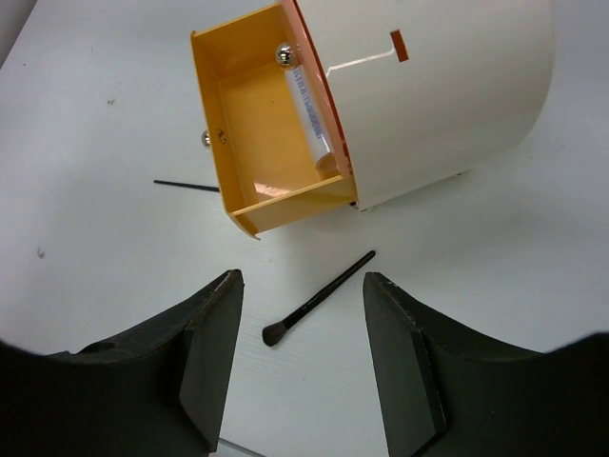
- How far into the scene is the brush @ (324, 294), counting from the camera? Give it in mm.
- Approximately 454 mm
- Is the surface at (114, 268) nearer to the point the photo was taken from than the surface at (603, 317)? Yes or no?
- No
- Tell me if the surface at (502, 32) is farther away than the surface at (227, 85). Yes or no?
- No
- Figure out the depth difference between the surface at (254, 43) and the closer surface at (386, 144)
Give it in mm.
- Approximately 134 mm
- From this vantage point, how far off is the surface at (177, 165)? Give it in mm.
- Approximately 563 mm
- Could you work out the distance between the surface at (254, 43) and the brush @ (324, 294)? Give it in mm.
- Approximately 301 mm
